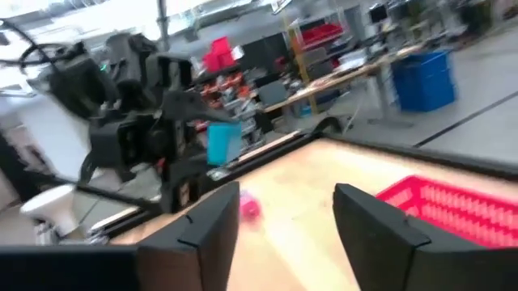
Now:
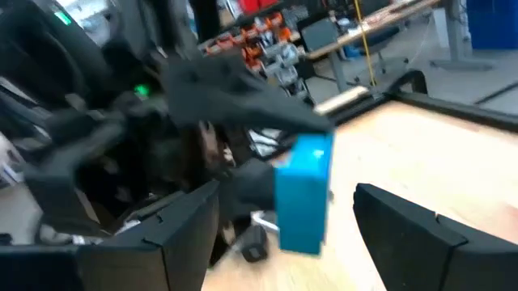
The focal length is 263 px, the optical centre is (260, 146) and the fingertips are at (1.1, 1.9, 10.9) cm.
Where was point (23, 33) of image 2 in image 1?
[87, 73]
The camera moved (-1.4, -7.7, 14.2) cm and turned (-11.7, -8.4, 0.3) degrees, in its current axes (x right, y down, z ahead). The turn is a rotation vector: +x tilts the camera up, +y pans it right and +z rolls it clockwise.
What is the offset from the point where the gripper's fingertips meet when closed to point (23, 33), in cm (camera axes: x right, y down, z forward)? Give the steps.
Same point in image 1: (87, 73)
Lens distortion: small
With the camera's turn undone = (87, 73) rotated by (11.7, 8.4, -0.3) degrees = (127, 21)
Parallax in x = 127 - 23 = 104 px
Pixels from centre = 127 - 260 = -133 px
Depth = (focal length · move right - pixels from centre · move ahead) / parallax = (263 · (-1.4) - (-133) · 14.2) / 104 = (-368.2 - (-1888.6)) / 104 = 1520.4 / 104 = 14.6 cm
Right of the camera ≈ -13.3 cm
Down from the camera ≈ -6.4 cm
Offset = (right, down, depth) - fingertips = (-13.3, -6.4, 14.6) - (1.1, 1.9, 10.9) = (-14.4, -8.3, 3.7) cm
Between the fingers? no
